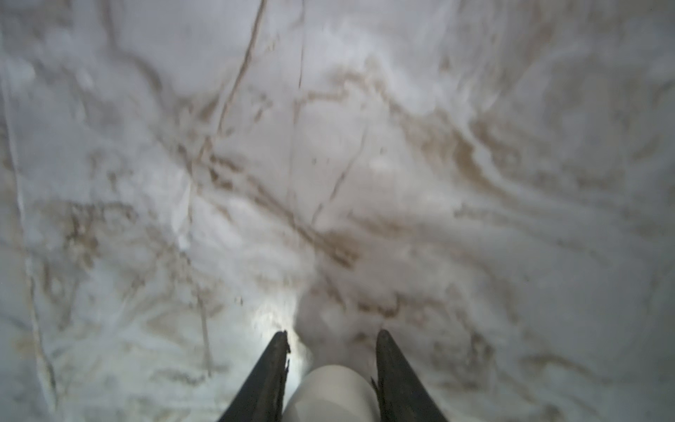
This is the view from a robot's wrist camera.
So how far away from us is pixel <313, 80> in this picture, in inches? 3.9 in
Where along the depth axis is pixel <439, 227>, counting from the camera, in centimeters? 9.6 cm
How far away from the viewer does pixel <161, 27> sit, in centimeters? 10.8 cm
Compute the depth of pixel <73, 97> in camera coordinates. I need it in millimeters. 115 mm
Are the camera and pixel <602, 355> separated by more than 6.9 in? No
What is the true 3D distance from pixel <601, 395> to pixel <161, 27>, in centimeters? 23.5 cm
